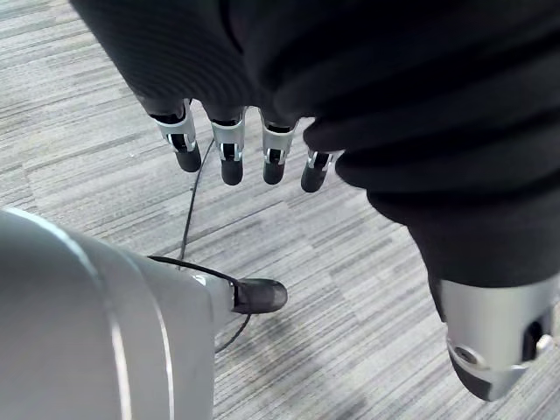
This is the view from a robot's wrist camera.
Prompt: Which is at a greater distance from the camera, the point at x=52, y=306 or the point at x=193, y=342? Use a full sentence.
Response: Between the point at x=52, y=306 and the point at x=193, y=342, the object deeper in the scene is the point at x=193, y=342.

Prompt: Depth of the point at x=97, y=190 from the viewer? Use a full sentence.
Response: From where the picture was taken, the point at x=97, y=190 is about 563 mm away.

Prompt: Determine the distance from the point at x=372, y=52 to the point at x=420, y=396. Use a full sentence.
Response: In the real scene, the point at x=372, y=52 and the point at x=420, y=396 are separated by 633 mm, point to point.

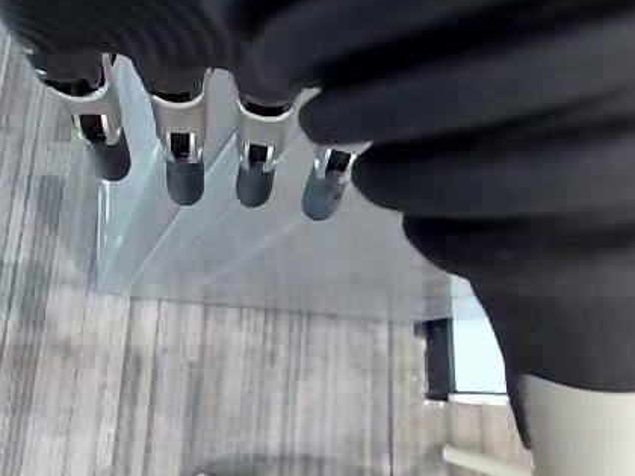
Prompt: Which is at a greater distance from the camera, the point at x=588, y=333 or the point at x=540, y=73? Use a full sentence.
Response: Between the point at x=588, y=333 and the point at x=540, y=73, the object deeper in the scene is the point at x=588, y=333.

Prompt: Depth of the point at x=30, y=398 from the viewer? Use a full sentence.
Response: From where the picture was taken, the point at x=30, y=398 is about 501 mm away.

Prompt: Determine the distance from the point at x=59, y=157 to the point at x=30, y=398. Use a full sentence.
Response: In the real scene, the point at x=59, y=157 and the point at x=30, y=398 are separated by 305 mm, point to point.

